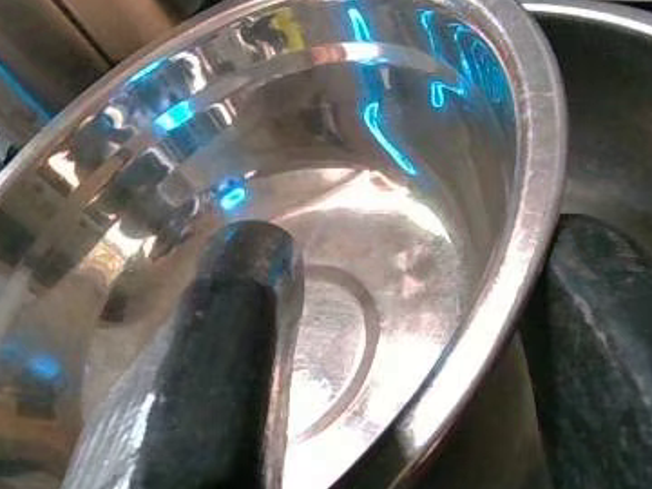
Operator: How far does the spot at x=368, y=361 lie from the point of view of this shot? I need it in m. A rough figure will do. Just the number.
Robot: 0.14
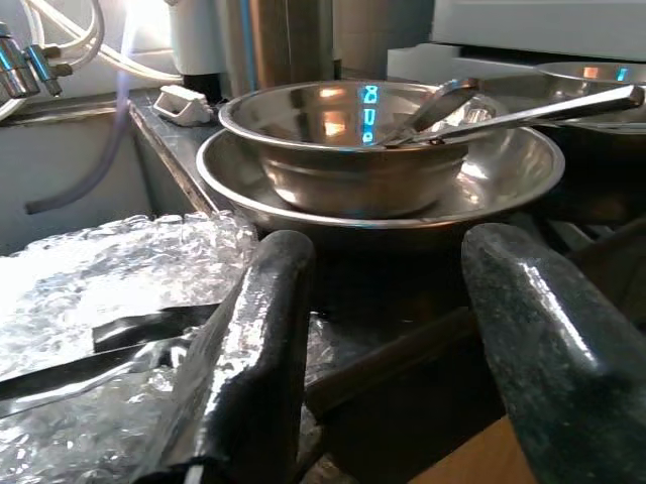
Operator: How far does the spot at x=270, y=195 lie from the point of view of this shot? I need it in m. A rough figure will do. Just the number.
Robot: 0.21
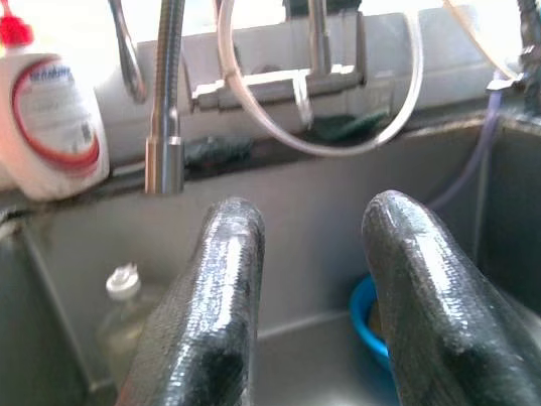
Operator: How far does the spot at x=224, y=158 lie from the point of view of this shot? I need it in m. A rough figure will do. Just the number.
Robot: 0.40
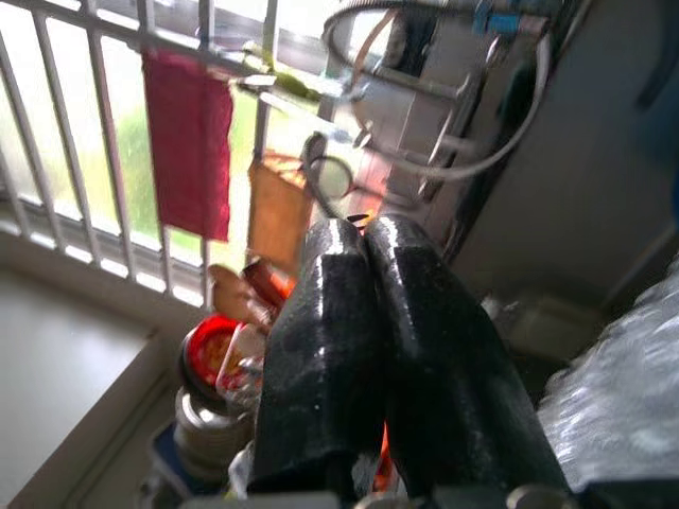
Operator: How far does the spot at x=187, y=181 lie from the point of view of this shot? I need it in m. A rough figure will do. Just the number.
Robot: 0.77
